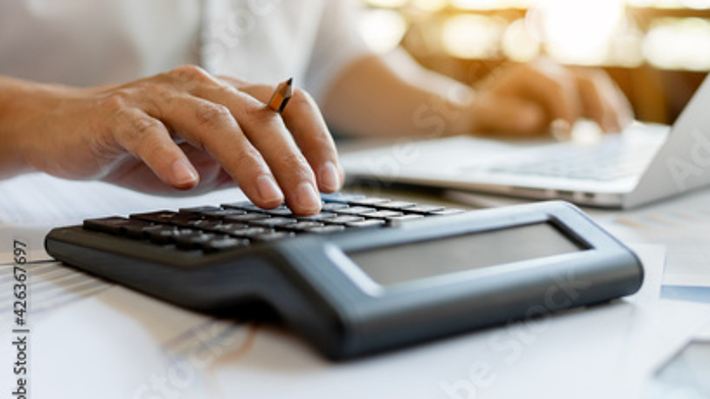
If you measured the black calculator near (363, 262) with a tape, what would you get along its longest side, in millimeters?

203

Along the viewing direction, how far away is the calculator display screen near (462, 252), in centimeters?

45.7

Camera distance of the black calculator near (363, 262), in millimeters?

432

